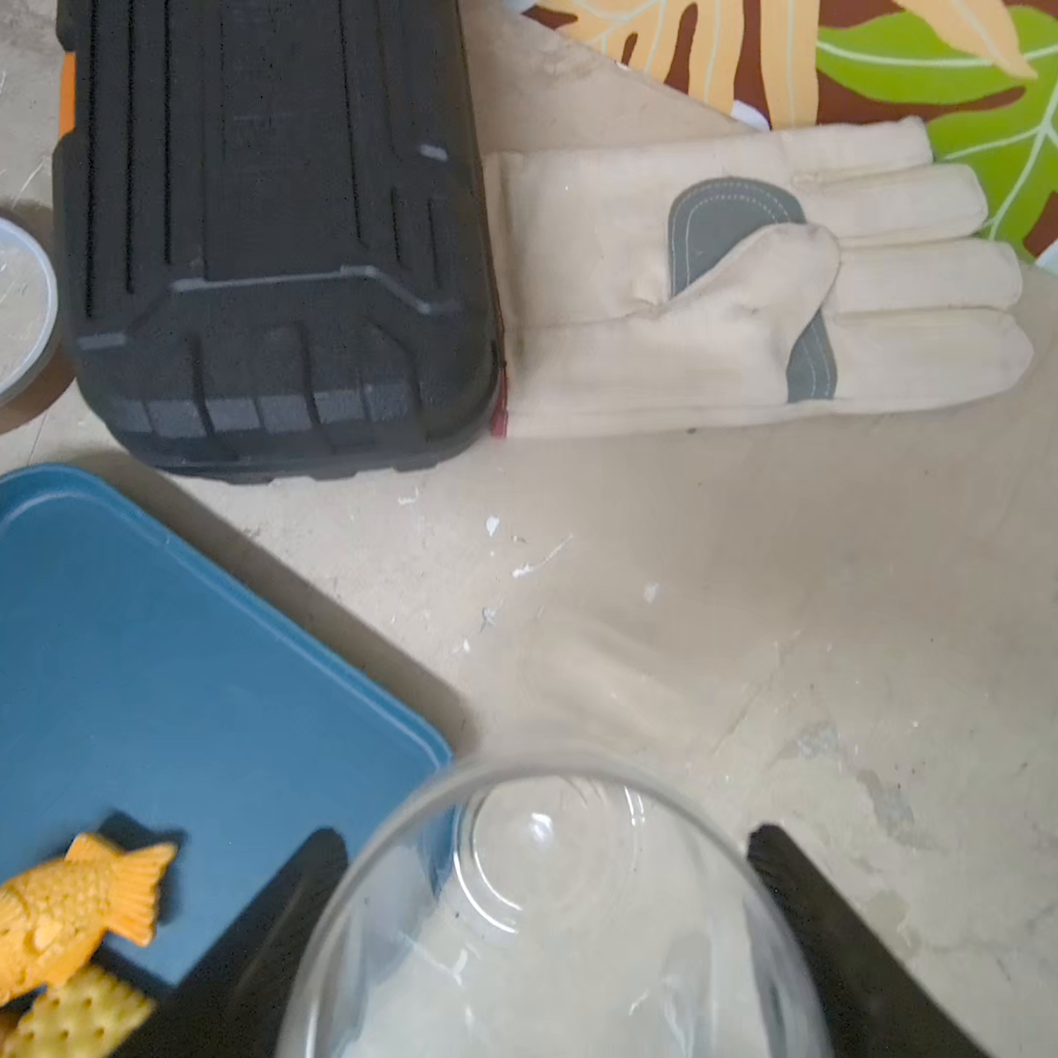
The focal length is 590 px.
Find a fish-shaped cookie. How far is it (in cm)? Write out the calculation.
Location: (35, 931)
Endpoints: (41, 865), (86, 961)
Size in the image = √((86 − 41)² + (961 − 865)²) = 106 px
Real size ≈ 3.3 cm
Depth = focal length × real size / size in the image = 590 × 3.3 / 106 = 18.4 cm
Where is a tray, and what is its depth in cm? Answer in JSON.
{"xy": [70, 685], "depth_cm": 22.2}
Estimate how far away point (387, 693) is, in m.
0.218
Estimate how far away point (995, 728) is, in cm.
24.9
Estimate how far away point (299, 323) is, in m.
0.188
